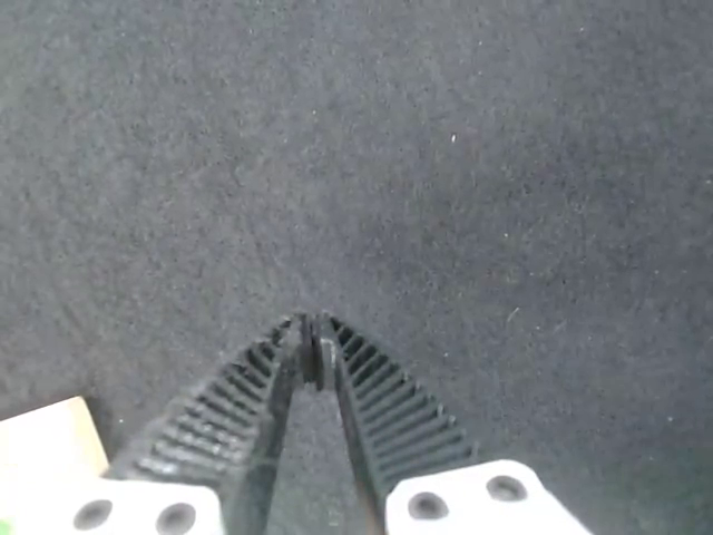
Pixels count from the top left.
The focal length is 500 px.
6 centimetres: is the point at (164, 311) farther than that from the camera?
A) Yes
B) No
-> A
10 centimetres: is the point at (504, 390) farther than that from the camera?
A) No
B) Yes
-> B
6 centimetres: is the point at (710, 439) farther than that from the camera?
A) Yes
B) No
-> A
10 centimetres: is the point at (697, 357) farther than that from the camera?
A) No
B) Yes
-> B
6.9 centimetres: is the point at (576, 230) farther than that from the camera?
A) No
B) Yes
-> B
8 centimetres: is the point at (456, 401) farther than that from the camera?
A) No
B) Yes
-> B
